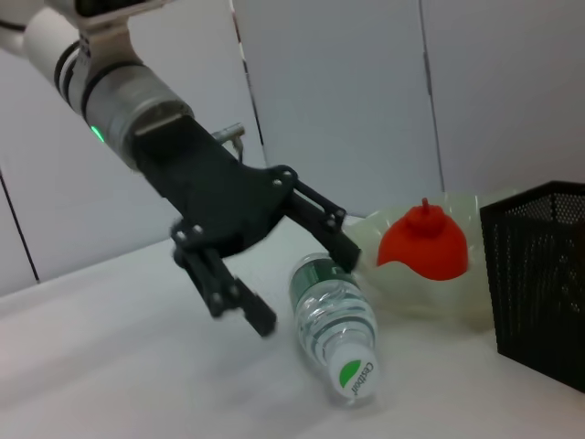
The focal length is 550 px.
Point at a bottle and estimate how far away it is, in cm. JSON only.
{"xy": [334, 315], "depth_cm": 39.4}
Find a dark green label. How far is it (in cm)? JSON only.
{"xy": [315, 272], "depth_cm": 45.3}
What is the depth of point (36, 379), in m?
0.509
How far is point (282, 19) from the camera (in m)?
0.792
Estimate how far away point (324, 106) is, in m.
0.779
